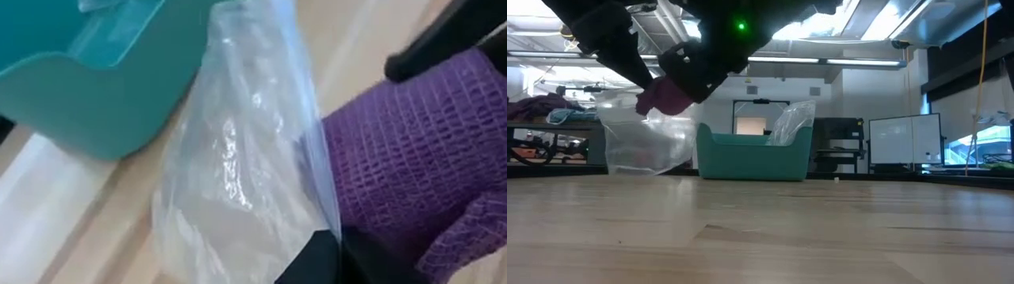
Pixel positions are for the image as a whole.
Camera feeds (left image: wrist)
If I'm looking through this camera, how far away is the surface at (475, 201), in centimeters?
~9.3 cm

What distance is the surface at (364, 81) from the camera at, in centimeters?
~28.9 cm

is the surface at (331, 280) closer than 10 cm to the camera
yep

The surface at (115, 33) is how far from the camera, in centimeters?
~41.6 cm

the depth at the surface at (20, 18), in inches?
~15.5 in

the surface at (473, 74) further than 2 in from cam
yep

